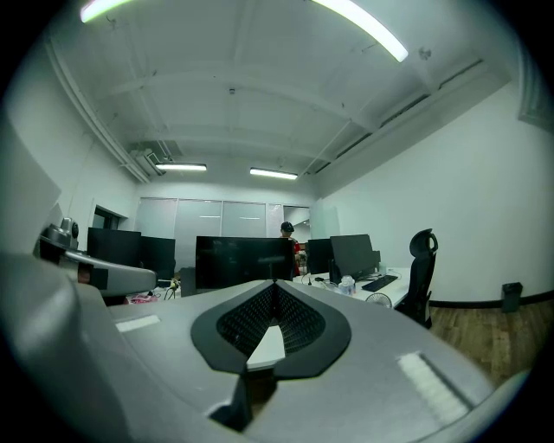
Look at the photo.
Tell me if point (357,272) is farther away than point (379,148). No
I'm trying to figure out how much farther back point (187,177) is than point (349,293). Any idea? Answer in a sentence. The front-to-back separation from point (349,293) back to point (187,177) is 2.35 metres.
For the log: distance between point (357,272) and point (349,293)? Answer in a sentence. Point (357,272) and point (349,293) are 0.42 metres apart.
How far would I have to move to get from point (187,177) to point (260,194) in a straight line? Answer in a sentence. The distance separating point (187,177) and point (260,194) is roughly 2.07 metres.
Estimate the distance that separates point (379,148) and point (351,169). Answer in a sentence. From point (379,148) to point (351,169) it is 0.87 metres.
Compute the depth of point (222,189) in camera coordinates. Answer in a sentence. Point (222,189) lies at roughly 3.29 metres from the camera.
camera distance: point (260,194) less than point (351,169)? No
